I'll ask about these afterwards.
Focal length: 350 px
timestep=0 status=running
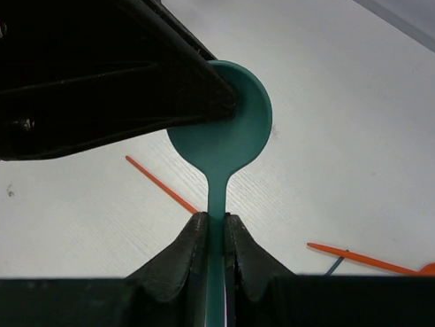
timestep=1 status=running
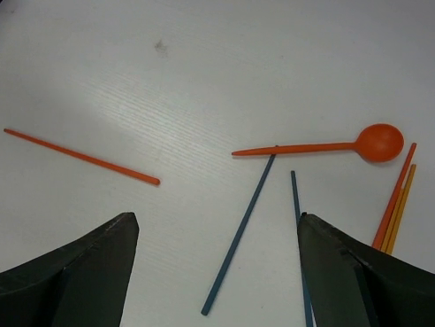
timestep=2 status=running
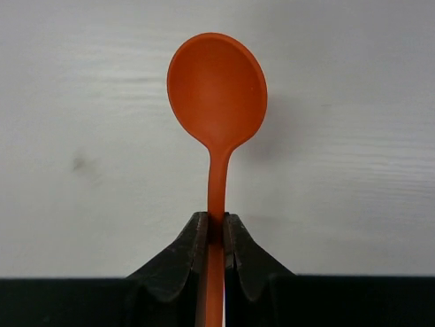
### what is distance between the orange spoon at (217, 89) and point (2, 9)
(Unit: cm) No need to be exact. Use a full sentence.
From the orange spoon at (217, 89) to point (2, 9) it is 15 cm.

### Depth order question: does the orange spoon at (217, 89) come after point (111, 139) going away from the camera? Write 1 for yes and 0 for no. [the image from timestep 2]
0

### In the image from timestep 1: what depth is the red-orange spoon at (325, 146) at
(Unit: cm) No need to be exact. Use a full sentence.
Looking through the camera, the red-orange spoon at (325, 146) is about 36 cm away.

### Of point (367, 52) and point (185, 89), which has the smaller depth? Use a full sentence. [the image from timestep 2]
Of point (367, 52) and point (185, 89), nearest the camera position is point (185, 89).

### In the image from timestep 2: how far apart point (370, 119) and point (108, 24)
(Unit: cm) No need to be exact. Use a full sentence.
The direct distance between point (370, 119) and point (108, 24) works out to 15 cm.

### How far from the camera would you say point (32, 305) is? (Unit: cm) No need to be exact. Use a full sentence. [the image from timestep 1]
Relative to the camera, point (32, 305) sits at a depth of 7 cm.

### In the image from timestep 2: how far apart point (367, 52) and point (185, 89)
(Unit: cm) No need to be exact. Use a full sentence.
Between point (367, 52) and point (185, 89), the distance is 10 cm.

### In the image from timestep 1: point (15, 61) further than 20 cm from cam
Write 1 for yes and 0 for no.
1

